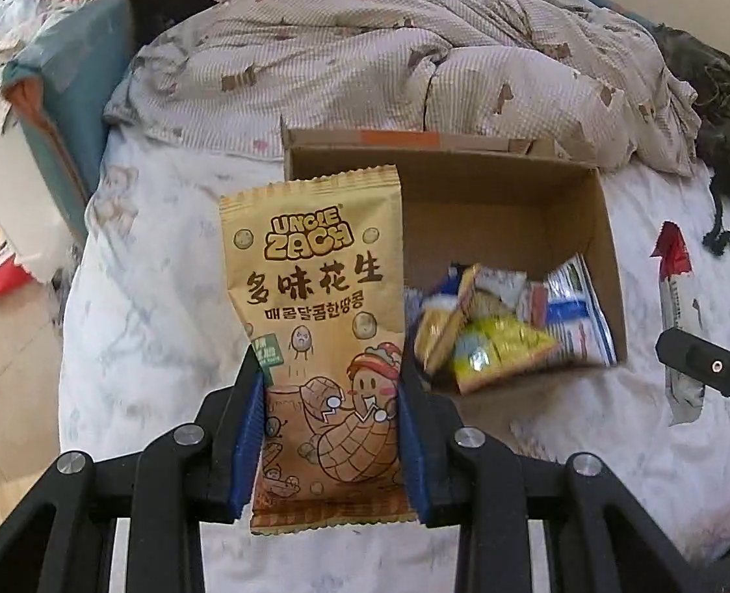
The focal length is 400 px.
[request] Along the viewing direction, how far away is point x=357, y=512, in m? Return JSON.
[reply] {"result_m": 0.102}
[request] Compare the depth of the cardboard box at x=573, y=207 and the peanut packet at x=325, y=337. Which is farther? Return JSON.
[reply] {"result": "cardboard box"}
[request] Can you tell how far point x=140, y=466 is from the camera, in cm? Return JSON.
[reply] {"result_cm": 6.5}
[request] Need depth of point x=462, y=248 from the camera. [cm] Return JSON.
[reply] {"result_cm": 38.8}
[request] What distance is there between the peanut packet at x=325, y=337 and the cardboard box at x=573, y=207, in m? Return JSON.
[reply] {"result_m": 0.348}
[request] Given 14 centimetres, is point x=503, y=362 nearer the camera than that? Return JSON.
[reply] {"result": false}
